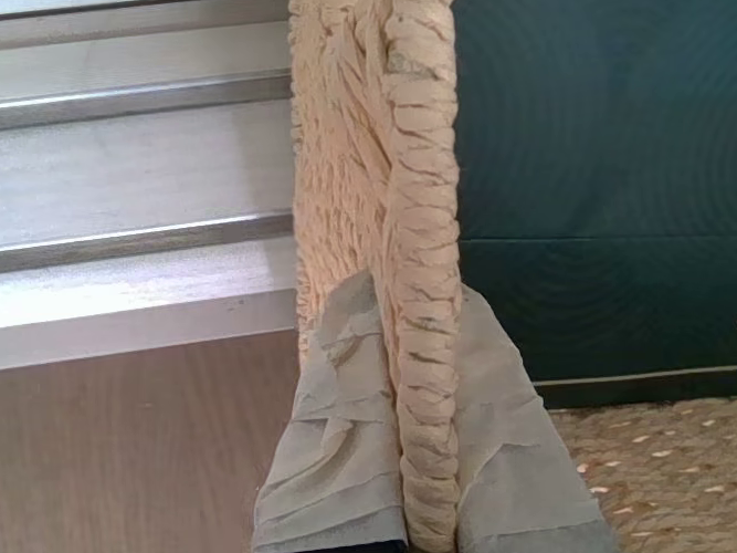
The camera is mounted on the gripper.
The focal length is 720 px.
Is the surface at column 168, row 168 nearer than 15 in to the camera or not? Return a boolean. True
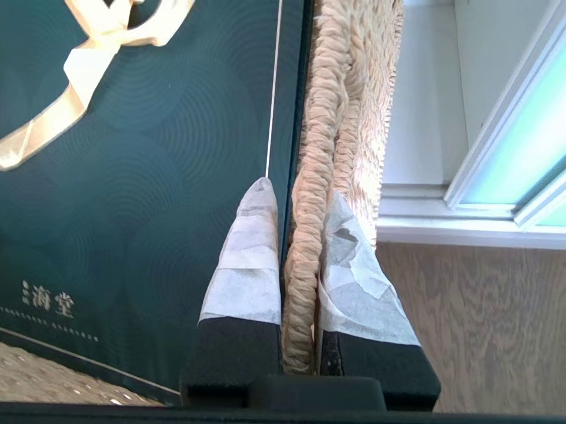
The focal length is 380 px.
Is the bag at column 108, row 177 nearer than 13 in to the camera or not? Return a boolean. True
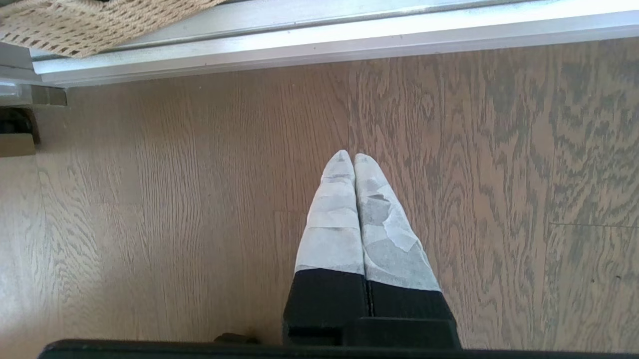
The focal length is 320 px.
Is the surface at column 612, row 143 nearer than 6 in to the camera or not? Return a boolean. False
